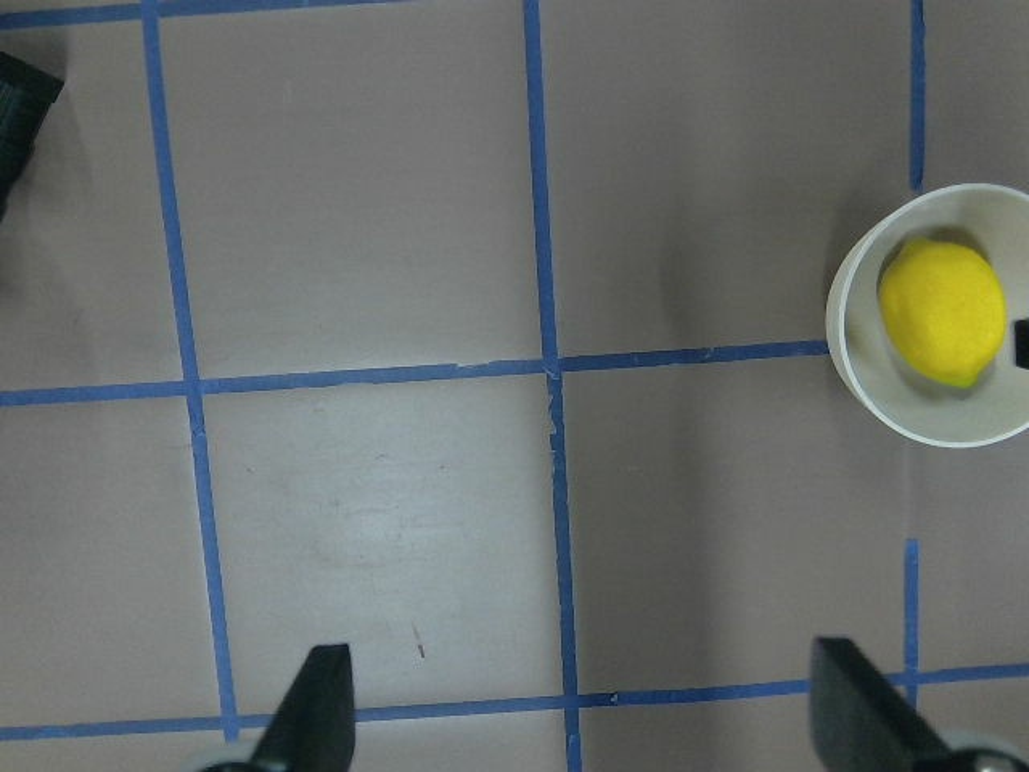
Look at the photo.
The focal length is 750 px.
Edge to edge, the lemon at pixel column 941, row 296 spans 8 centimeters.
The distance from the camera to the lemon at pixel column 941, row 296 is 44 centimeters.
